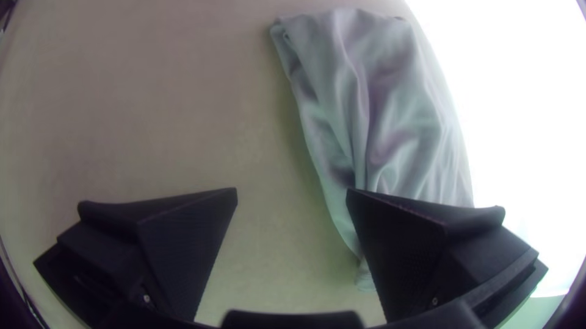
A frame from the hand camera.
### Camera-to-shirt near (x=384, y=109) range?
That's 15.1 cm.

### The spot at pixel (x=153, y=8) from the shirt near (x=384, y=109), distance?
I'd say 22.0 cm.

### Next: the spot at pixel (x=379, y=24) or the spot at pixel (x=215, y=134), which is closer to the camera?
The spot at pixel (x=215, y=134) is closer.

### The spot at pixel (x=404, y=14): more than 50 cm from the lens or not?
no

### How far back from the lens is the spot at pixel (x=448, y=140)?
17.1 cm.

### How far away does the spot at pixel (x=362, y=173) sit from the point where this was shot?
Around 14.4 cm.

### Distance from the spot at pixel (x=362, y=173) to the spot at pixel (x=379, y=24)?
About 14.6 cm apart.

